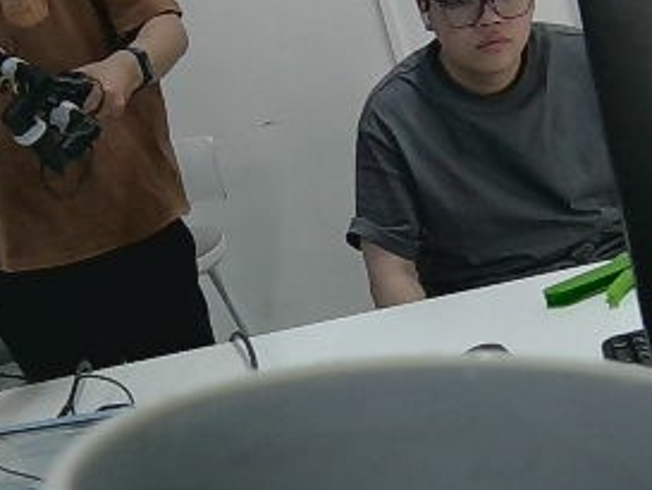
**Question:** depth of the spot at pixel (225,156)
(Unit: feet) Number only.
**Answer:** 9.1

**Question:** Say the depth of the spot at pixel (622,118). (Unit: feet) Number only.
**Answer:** 2.2

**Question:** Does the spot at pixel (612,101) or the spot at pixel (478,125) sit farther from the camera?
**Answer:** spot at pixel (478,125)

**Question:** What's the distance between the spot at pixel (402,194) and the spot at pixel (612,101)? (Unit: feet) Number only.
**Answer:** 3.6

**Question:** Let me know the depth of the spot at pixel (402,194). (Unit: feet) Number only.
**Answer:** 5.8

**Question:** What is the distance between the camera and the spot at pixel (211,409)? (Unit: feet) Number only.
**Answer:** 0.5

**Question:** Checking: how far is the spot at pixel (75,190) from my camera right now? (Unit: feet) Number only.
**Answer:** 6.2

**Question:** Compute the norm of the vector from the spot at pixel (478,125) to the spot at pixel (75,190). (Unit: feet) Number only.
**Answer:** 2.3

